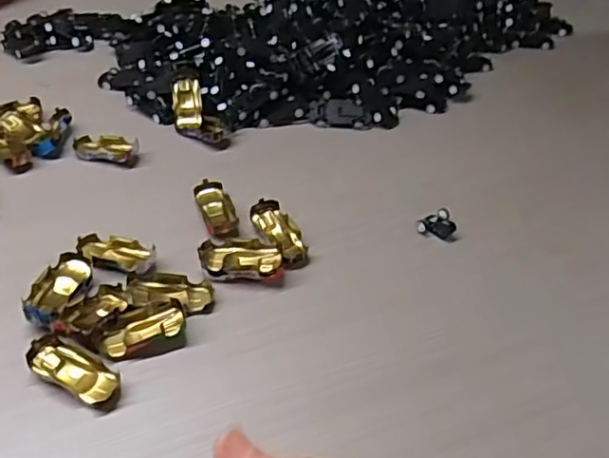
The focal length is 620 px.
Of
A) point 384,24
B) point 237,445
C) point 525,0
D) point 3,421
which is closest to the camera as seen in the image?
point 237,445

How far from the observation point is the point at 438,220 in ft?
1.789

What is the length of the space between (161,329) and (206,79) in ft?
1.036

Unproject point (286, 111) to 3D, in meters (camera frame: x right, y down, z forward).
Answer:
(-0.020, -0.122, 0.658)

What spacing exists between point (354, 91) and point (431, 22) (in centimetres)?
18.7

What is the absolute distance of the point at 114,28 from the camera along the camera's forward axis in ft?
2.561

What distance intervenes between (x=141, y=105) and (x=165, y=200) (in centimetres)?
15.5

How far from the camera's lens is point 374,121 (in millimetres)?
667

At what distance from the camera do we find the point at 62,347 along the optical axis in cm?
40.2

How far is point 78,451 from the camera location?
0.358 meters

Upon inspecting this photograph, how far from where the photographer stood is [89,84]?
0.680 meters

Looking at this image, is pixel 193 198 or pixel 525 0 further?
pixel 525 0

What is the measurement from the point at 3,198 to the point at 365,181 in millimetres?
335

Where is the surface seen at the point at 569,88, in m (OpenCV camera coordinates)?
(0.325, -0.172, 0.817)

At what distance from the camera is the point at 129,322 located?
1.414 feet

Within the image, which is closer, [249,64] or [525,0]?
[249,64]

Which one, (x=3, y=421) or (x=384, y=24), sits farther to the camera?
(x=384, y=24)

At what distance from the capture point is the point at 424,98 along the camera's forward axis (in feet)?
2.269

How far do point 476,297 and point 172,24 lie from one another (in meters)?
0.467

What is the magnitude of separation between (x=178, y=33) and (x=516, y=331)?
18.97 inches

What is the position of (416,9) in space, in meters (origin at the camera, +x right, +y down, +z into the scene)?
(0.132, -0.262, 0.780)

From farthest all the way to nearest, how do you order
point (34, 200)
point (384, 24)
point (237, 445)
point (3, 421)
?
1. point (384, 24)
2. point (34, 200)
3. point (3, 421)
4. point (237, 445)

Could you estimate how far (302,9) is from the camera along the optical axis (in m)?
0.716
